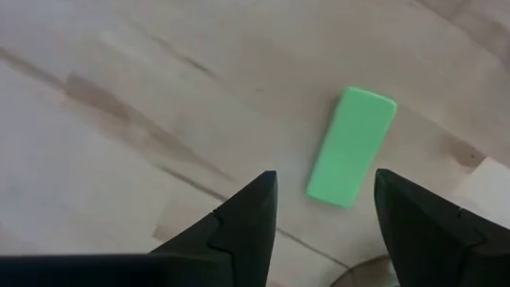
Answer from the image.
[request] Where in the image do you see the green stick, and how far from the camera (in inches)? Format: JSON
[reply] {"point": [351, 147], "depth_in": 5.2}
